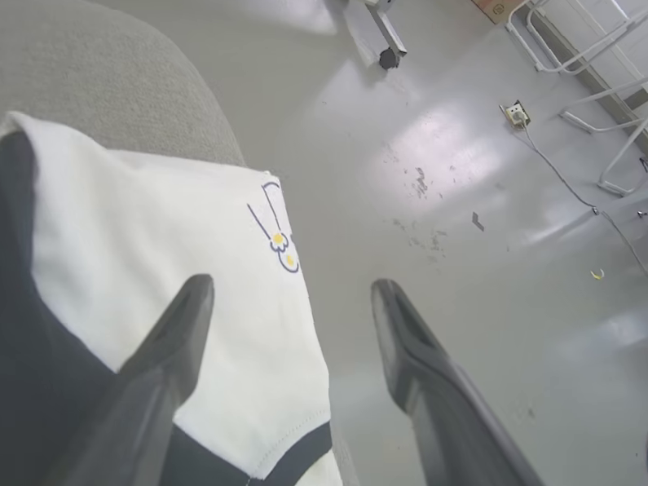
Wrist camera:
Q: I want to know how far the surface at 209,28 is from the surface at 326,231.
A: Approx. 48.8 centimeters.
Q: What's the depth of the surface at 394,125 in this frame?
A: Approx. 109.9 centimeters.
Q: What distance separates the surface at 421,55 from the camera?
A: Approx. 140.7 centimeters.
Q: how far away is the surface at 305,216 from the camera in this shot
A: Approx. 76.0 centimeters.
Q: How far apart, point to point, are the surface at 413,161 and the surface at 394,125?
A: Approx. 11.2 centimeters.
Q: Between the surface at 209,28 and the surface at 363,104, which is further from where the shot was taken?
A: The surface at 363,104.
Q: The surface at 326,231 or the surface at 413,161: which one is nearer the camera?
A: The surface at 326,231.
